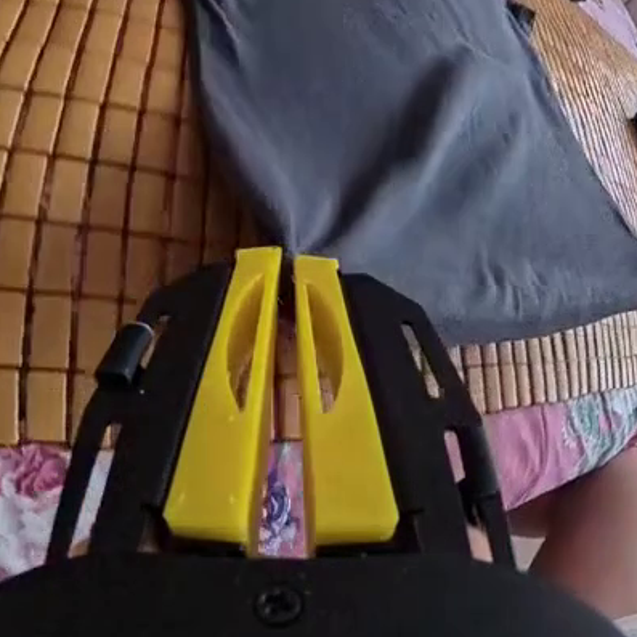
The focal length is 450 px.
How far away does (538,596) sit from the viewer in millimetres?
52

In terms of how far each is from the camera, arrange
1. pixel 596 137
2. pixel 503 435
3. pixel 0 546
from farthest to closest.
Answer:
pixel 596 137
pixel 503 435
pixel 0 546

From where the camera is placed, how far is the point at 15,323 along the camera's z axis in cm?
20.0

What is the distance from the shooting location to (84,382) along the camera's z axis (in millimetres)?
214

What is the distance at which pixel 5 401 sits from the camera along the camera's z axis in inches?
7.58

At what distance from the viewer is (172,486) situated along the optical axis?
0.068 meters

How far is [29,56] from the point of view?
0.212 m

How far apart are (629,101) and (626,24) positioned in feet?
1.764

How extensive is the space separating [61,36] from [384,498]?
31.4 cm

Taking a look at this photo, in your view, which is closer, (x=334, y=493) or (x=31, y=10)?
(x=334, y=493)

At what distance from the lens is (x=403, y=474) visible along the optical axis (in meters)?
0.073

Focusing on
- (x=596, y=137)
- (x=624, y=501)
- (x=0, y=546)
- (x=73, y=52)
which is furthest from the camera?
(x=596, y=137)

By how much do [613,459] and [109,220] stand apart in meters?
0.649

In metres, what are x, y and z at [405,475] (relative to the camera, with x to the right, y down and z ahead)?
(0.014, 0.026, 0.072)

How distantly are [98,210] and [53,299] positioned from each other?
2.20 inches

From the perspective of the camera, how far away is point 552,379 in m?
0.427

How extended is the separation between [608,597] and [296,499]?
0.404 m

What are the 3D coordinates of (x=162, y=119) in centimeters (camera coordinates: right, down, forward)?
(-9.8, -12.3, 25.4)

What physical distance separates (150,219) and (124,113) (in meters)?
0.071

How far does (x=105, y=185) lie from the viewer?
9.15 inches

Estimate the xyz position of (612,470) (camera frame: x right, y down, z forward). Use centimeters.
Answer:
(38.9, 21.4, 51.8)

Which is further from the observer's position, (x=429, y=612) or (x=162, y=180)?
(x=162, y=180)

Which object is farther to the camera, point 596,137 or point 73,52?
point 596,137
